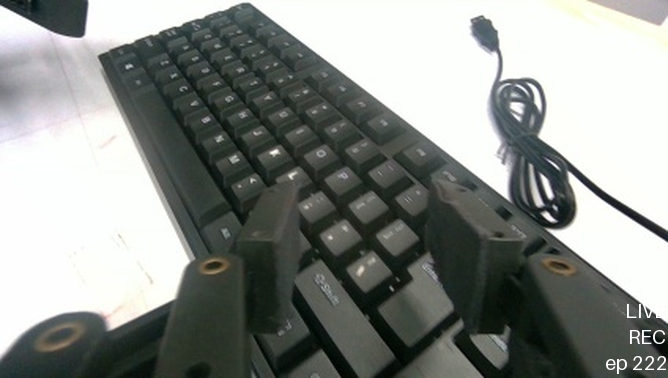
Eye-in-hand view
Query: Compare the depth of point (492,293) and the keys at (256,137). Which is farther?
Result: The more distant is the keys at (256,137).
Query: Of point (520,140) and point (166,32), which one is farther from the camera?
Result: Farther: point (166,32)
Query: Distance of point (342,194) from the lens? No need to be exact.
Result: Estimated at 6in.
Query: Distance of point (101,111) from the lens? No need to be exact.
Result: It's roughly 9in from the lens.
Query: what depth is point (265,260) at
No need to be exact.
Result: It's 3in away.
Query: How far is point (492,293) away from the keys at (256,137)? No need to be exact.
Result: The distance is about 6in.
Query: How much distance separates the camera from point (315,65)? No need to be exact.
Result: Looks like 9in.
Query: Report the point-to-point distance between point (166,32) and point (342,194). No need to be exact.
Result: My estimate is 8in.
